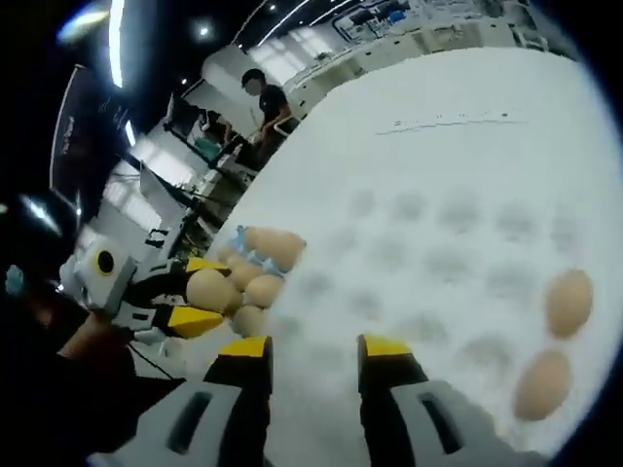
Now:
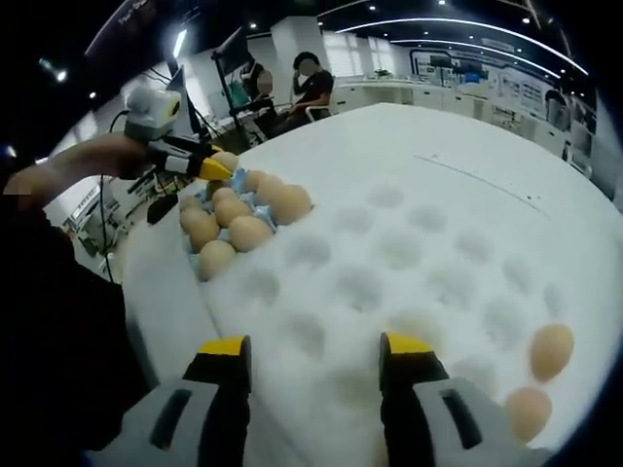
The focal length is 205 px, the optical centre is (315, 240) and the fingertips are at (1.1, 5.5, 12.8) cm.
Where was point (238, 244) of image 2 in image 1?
[260, 303]
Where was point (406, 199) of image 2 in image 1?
[382, 196]
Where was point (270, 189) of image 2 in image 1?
[266, 242]
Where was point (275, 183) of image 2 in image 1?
[269, 235]
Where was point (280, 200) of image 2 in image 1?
[278, 251]
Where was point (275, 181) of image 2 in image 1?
[268, 233]
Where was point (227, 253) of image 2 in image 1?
[255, 315]
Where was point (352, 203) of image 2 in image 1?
[336, 225]
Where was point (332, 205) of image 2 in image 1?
[320, 236]
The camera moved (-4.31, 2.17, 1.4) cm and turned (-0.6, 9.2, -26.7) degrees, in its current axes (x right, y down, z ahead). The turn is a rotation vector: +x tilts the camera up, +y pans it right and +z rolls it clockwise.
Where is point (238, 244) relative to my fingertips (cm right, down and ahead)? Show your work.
Same point in image 1: (260, 303)
Lens distortion: small
Without the rotation = (260, 303) rotated by (0.6, -9.2, 26.7) degrees = (200, 264)
Shift in x = 200 - 238 = -38 px
Pixels from centre = 200 - 315 = -115 px
Depth = (focal length * move right - pixels from centre * move ahead) / shift = (205 * (-4.31) - (-115) * 1.4) / (-38) = (-883.55 - (-161)) / (-38) = -722.55 / (-38) = 19.0 cm
Right of the camera: about -7.4 cm
Down from the camera: about 0.4 cm
Offset = (right, down, depth) - fingertips = (-7.4, 0.4, 19.0) - (1.1, 5.5, 12.8) = (-8.5, -5.1, 6.2) cm
If I closed now, would that point be between the fingertips? no
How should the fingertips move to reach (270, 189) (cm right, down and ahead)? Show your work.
Same point in image 1: (266, 242)
Lens distortion: small
Without the rotation = (266, 242) rotated by (0.6, -9.2, 26.7) degrees = (236, 209)
Shift in x = 236 - 270 = -34 px
Pixels from centre = 236 - 315 = -79 px
Depth = (focal length * move right - pixels from centre * move ahead) / shift = (205 * (-4.31) - (-79) * 1.4) / (-34) = (-883.55 - (-110.6)) / (-34) = -772.95 / (-34) = 22.7 cm
Right of the camera: about -5.2 cm
Down from the camera: about -5.9 cm
Offset = (right, down, depth) - fingertips = (-5.2, -5.9, 22.7) - (1.1, 5.5, 12.8) = (-6.3, -11.4, 9.9) cm
If I closed now, would that point be between the fingertips? no
